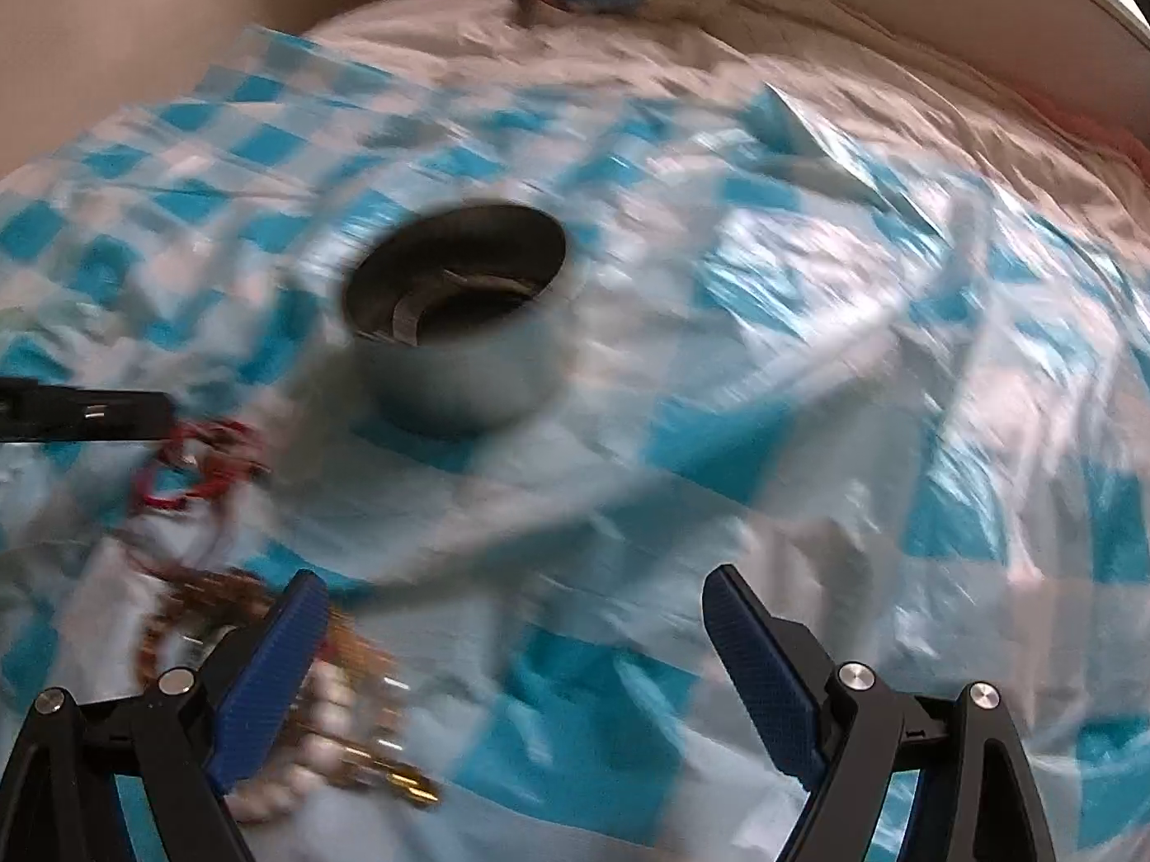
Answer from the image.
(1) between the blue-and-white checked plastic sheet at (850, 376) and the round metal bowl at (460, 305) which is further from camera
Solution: The round metal bowl, it's more distant.
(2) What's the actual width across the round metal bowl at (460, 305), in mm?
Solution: I'd say 79 millimetres.
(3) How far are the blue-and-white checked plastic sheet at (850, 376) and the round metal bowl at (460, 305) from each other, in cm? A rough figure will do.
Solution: I'd say 17 centimetres.
